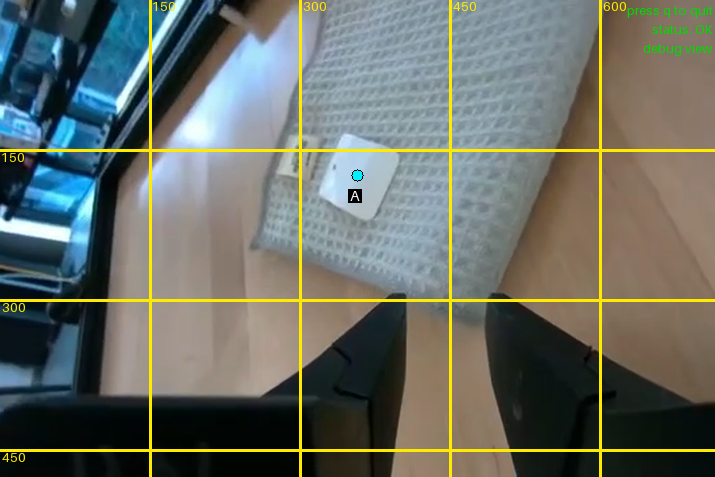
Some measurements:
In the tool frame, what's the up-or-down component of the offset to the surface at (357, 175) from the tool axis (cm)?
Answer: up: 1.3
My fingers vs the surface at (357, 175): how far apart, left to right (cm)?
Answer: left: 3.7
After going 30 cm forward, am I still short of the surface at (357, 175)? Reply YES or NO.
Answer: NO
